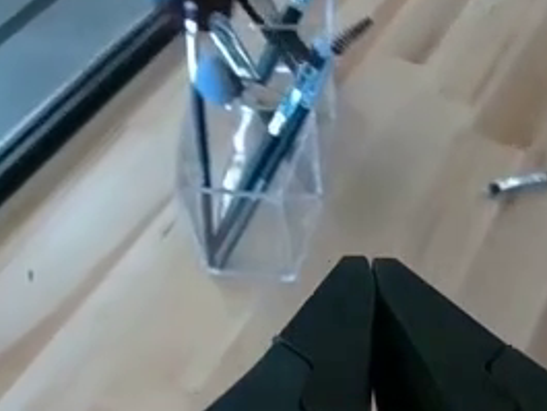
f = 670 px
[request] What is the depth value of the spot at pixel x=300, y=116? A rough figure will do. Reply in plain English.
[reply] In camera coordinates, the spot at pixel x=300, y=116 has a depth of 14 in.
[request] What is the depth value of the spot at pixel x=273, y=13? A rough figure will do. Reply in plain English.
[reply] In camera coordinates, the spot at pixel x=273, y=13 has a depth of 16 in.
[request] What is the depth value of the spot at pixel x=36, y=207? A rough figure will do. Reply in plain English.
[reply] In camera coordinates, the spot at pixel x=36, y=207 has a depth of 17 in.
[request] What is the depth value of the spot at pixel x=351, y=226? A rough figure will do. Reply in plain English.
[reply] In camera coordinates, the spot at pixel x=351, y=226 has a depth of 16 in.
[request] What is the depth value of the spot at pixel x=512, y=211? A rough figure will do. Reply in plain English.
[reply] In camera coordinates, the spot at pixel x=512, y=211 has a depth of 15 in.
